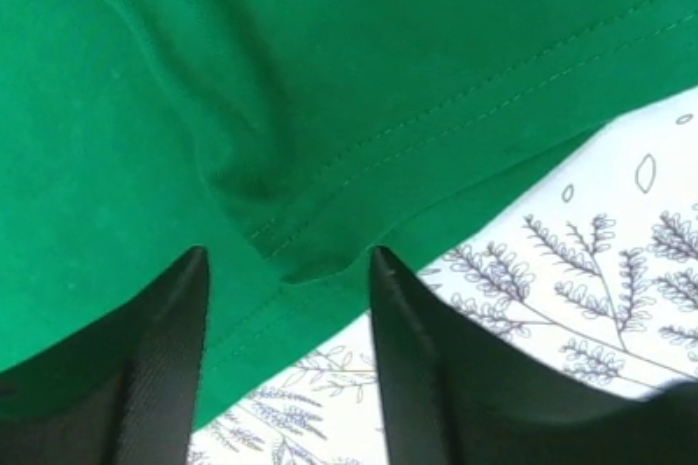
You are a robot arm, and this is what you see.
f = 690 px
the green cloth at column 92, row 9 lateral displacement from the gripper axis ... Left 1.7 inches.
forward fingertip travel left to the green cloth at column 92, row 9 ... 1.8 inches.
